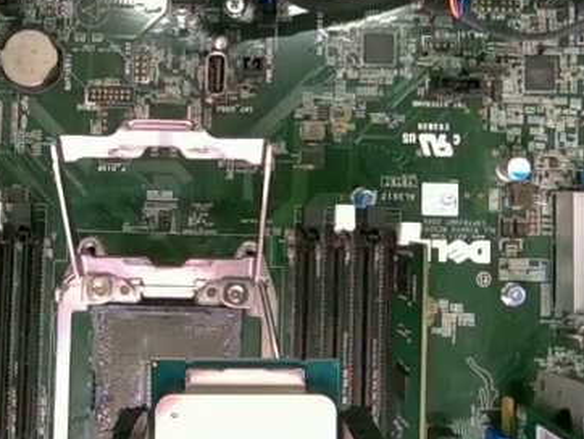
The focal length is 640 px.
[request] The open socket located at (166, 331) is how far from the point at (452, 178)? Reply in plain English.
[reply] I'd say 11 cm.
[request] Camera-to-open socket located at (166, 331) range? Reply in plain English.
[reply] That's 22 cm.
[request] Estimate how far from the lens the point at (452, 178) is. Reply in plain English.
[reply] The depth is 23 cm.
